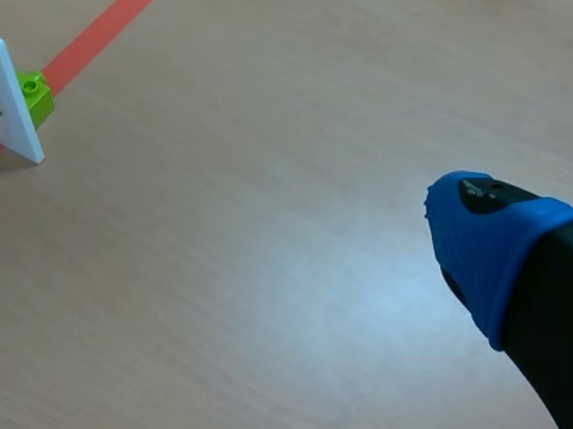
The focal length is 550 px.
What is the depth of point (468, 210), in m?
0.098
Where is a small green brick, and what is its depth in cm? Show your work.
Position in the image: (38, 95)
Endpoints: (29, 73), (45, 118)
Apparent size = sqrt((45 - 29)^2 + (118 - 73)^2) = 48 px
True size ≈ 2.8 cm
Depth = focal length * true size / apparent size = 550 * 2.8 / 48 = 32.1 cm
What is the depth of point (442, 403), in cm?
28.9
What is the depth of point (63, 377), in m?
0.273
